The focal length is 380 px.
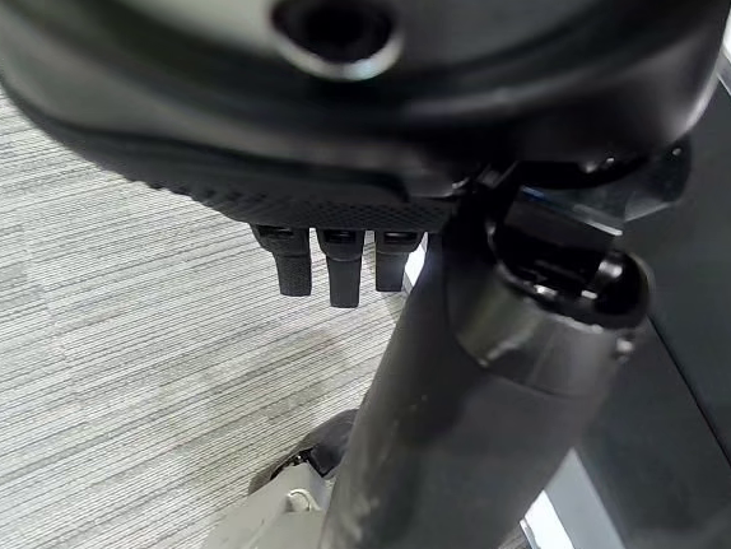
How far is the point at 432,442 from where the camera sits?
0.082 m

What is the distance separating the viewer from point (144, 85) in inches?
2.05

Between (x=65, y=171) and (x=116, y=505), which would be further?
(x=65, y=171)

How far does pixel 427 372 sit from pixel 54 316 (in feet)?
1.979

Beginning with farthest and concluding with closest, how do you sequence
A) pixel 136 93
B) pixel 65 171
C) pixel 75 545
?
pixel 65 171, pixel 75 545, pixel 136 93

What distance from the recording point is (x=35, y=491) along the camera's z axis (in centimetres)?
47.0

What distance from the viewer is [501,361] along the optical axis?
0.070 metres

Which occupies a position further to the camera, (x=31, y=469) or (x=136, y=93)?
(x=31, y=469)

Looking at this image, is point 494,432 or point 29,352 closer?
point 494,432

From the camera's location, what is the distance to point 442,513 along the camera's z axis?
9.0cm

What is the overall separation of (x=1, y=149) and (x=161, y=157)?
2.328ft

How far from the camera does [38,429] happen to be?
0.485m

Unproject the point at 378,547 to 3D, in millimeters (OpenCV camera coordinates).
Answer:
(4, 76, 104)

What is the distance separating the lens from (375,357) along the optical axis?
23.12 inches

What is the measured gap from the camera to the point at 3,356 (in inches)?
19.63

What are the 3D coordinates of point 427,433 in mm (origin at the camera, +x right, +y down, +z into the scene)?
(14, 35, 82)

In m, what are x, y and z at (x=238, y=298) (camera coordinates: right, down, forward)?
(-0.182, 0.036, 0.567)

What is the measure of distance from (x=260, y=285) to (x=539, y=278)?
54.0 centimetres

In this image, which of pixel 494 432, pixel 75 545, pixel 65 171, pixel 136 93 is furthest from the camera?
pixel 65 171

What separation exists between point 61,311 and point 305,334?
309 mm

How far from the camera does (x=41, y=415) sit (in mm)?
489

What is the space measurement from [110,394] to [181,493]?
6.15 inches

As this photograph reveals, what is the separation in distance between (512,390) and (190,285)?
560 mm
